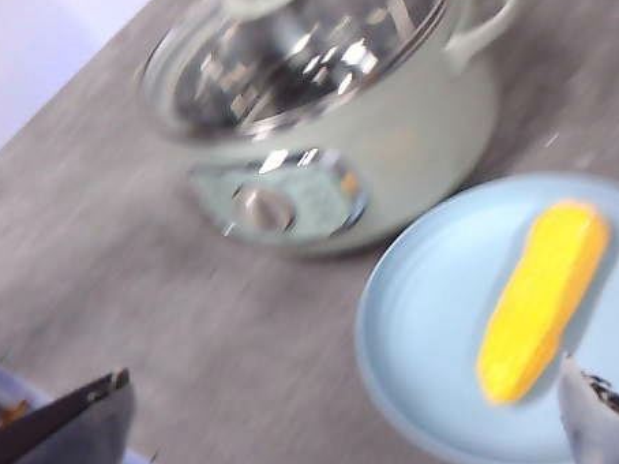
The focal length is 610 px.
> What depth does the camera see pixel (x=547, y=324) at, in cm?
I'd estimate 32.0 cm.
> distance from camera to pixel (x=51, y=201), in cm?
70.1 cm, roughly.
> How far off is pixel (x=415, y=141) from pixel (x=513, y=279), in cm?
My estimate is 10.6 cm.
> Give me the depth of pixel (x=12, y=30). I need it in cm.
Approximately 139.4 cm.
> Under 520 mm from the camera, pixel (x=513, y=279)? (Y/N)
Y
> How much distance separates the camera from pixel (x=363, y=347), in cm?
Roughly 37.2 cm from the viewpoint.
